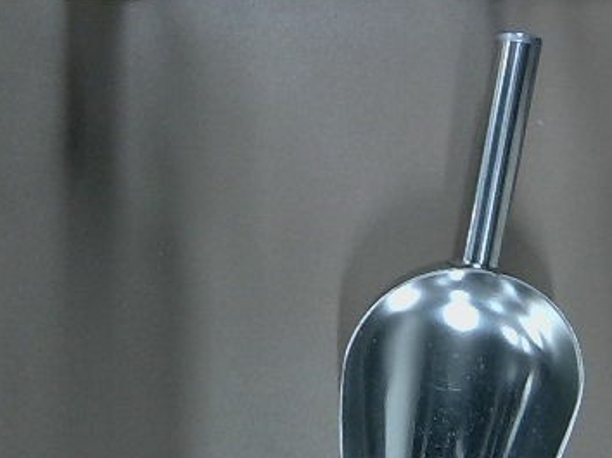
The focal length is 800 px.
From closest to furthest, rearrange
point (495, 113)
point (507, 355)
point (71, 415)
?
point (495, 113) < point (507, 355) < point (71, 415)

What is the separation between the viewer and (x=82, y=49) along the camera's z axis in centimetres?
36.4

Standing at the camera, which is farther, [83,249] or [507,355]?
[83,249]

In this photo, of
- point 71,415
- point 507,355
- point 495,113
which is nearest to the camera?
point 495,113

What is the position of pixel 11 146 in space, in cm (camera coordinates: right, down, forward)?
(-13.3, -3.8, 36.3)

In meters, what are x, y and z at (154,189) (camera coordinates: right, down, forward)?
(-0.068, -0.018, 0.363)

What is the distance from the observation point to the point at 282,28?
1.194 ft

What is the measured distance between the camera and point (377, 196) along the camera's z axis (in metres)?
0.363

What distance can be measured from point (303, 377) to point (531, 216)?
12.7 centimetres

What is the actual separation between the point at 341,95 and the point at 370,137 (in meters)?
0.023

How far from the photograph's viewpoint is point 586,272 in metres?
0.363

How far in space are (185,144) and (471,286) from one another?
0.466 feet

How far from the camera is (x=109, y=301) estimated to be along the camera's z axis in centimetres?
36.3

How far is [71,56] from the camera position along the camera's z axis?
36.4 centimetres

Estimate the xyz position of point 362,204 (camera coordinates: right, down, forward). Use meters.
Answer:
(0.026, -0.011, 0.363)

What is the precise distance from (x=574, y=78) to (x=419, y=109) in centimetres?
7.4

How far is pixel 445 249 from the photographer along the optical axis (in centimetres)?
36.3

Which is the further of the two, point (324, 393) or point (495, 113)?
point (324, 393)

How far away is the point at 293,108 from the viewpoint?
36.4 centimetres

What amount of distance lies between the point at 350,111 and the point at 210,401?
0.478 ft

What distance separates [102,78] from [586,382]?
0.852 feet

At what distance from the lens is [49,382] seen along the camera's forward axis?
36.3 centimetres

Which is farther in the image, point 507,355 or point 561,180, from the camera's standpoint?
point 561,180
